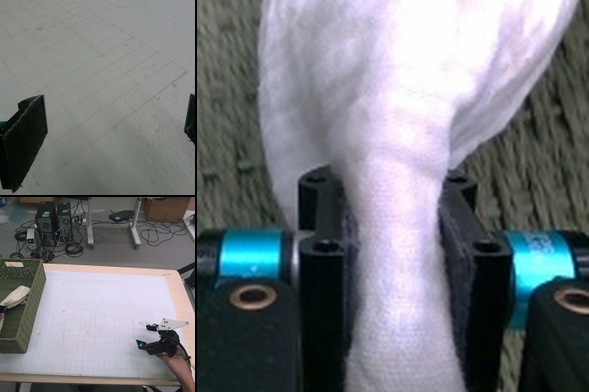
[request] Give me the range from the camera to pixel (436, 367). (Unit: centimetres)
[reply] 8.3 cm
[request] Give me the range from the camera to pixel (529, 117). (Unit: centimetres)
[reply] 16.4 cm
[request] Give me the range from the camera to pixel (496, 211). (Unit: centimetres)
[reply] 15.7 cm
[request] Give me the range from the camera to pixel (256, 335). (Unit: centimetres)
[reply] 6.0 cm
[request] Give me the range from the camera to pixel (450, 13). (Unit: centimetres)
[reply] 11.1 cm
